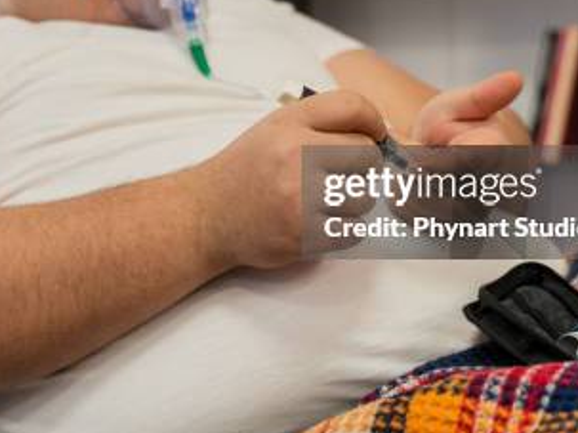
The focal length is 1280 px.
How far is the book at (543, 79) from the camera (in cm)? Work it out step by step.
Opposite edges: (552, 28), (534, 144)
Actual size ≈ 23.2 cm
Size in the image = √((552 - 534)² + (144 - 28)²) = 117 px
Distance = focal length · actual size / size in the image = 1280 · 23.2 / 117 = 253.8 cm
